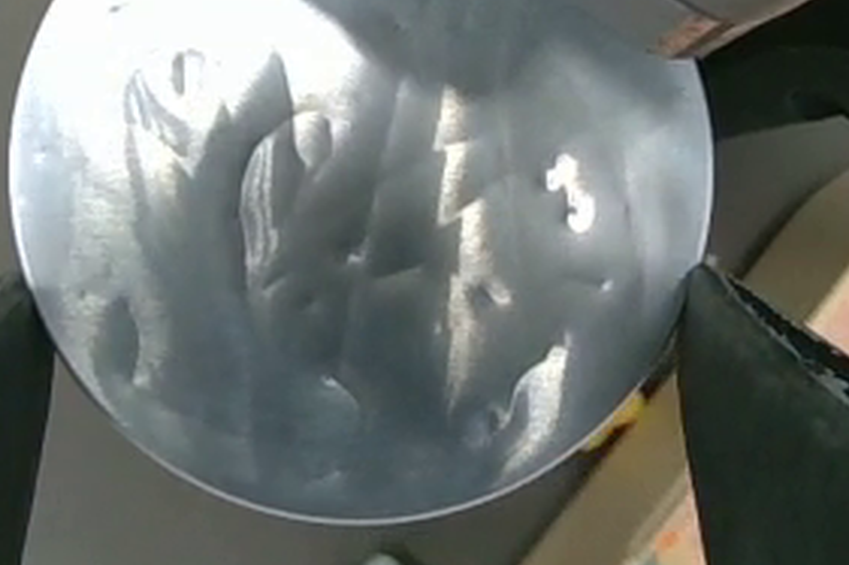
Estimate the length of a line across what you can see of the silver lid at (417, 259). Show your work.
Real size ≈ 8.2 cm
Endpoints: (39, 31), (631, 389)
Apparent size = √((631 − 39)² + (389 − 31)²) = 692 px
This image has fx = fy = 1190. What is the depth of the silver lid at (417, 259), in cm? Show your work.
Distance from the camera = focal length × real size / apparent size = 1190 × 8.2 / 692 = 14.1 cm
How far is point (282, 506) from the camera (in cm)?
13.8
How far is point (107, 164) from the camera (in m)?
0.136
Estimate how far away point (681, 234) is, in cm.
14.3
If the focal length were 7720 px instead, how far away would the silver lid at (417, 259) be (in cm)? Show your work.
Distance from the camera = focal length × real size / apparent size = 7720 × 8.2 / 692 = 91.5 cm
